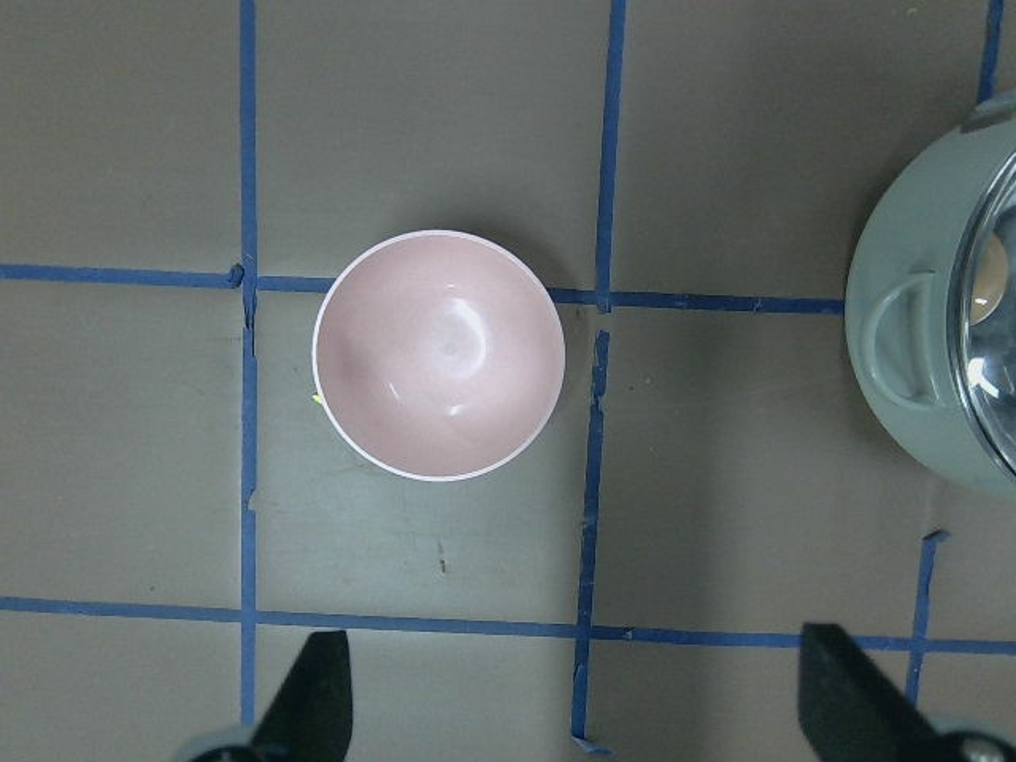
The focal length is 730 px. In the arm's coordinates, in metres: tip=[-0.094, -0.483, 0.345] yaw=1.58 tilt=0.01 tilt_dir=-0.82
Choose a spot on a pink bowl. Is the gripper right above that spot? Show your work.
Pink bowl: at (438, 340)
Spot straight below the gripper: (538, 424)
Error right in the picture ≈ -0.066 m
Error up in the picture ≈ 0.048 m
Picture right, in the arm's axes = (cos(yaw), sin(yaw)) = (cos(1.58), sin(1.58)) = (-0.009, 1.000)
Picture up, in the arm's axes = (-sin(yaw), cos(yaw)) = (-1.000, -0.009)
Move = error right · picture right + error up · picture up = -0.066 · (-0.009, 1.000) + 0.048 · (-1.000, -0.009) = (-0.047, -0.066) m
New position = tip + move = (-0.094, -0.483) + (-0.047, -0.066) = (-0.141, -0.549) m
Distance to move = √((-0.047)² + (-0.066)²) = 0.081 m
Lined up (within 0.02 m)? 0.081 ≥ 0.02, so no
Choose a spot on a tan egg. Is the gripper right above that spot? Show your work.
Tan egg: at (986, 300)
Spot straight below the gripper: (538, 424)
Error right in the picture ≈ 0.268 m
Error up in the picture ≈ 0.073 m
Picture right, in the arm's axes = (cos(yaw), sin(yaw)) = (cos(1.58), sin(1.58)) = (-0.009, 1.000)
Picture up, in the arm's axes = (-sin(yaw), cos(yaw)) = (-1.000, -0.009)
Move = error right · picture right + error up · picture up = 0.268 · (-0.009, 1.000) + 0.073 · (-1.000, -0.009) = (-0.075, 0.267) m
New position = tip + move = (-0.094, -0.483) + (-0.075, 0.267) = (-0.169, -0.216) m
Distance to move = √((-0.075)² + 0.267²) = 0.277 m
Lined up (within 0.02 m)? 0.277 ≥ 0.02, so no
